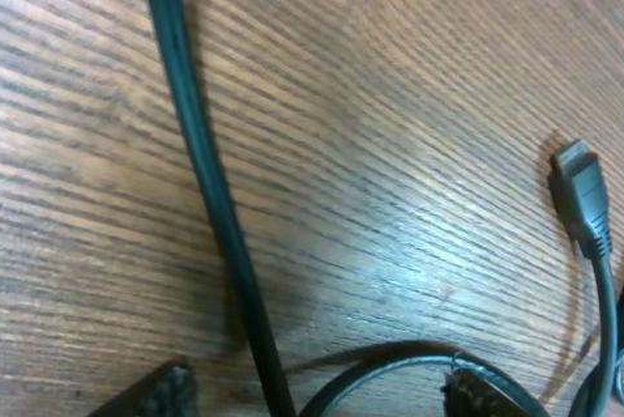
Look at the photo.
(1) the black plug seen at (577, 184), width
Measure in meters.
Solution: 0.017 m
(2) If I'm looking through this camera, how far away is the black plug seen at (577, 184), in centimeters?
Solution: I'd say 13.7 cm.
